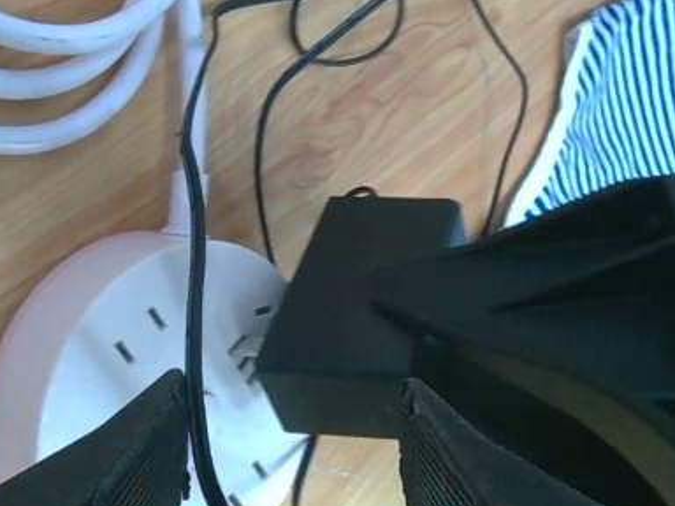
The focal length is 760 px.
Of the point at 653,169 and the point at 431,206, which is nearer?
the point at 431,206

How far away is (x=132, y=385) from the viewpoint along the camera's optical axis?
192 mm

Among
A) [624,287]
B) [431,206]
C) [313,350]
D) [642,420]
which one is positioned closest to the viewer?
[642,420]

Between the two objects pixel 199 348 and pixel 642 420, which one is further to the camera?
pixel 199 348

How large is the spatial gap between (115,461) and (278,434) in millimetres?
148

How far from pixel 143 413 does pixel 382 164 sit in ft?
0.702

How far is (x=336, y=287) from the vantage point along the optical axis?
0.692ft

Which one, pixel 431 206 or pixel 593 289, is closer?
pixel 593 289

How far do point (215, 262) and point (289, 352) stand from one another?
1.32 inches

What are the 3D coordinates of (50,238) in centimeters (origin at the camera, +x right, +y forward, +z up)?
(-7.8, 20.2, 0.4)

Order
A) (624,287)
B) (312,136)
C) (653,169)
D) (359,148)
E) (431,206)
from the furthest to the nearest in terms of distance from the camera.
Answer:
(653,169)
(359,148)
(312,136)
(431,206)
(624,287)

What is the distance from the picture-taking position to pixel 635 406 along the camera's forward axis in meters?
0.146

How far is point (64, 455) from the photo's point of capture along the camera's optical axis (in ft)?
0.314

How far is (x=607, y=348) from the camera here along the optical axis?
0.167 metres

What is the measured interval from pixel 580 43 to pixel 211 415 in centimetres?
31.6

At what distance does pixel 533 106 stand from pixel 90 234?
0.905ft

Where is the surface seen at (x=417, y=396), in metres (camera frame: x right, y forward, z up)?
(0.013, 0.124, -0.024)

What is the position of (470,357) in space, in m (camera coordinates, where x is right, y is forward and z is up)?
(0.031, 0.181, -0.025)

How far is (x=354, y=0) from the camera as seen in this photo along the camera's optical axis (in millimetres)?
290

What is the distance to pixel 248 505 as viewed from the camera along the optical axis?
23.0 centimetres

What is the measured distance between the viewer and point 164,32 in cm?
22.5

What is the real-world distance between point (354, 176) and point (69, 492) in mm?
229

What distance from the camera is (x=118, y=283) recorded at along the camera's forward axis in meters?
0.186
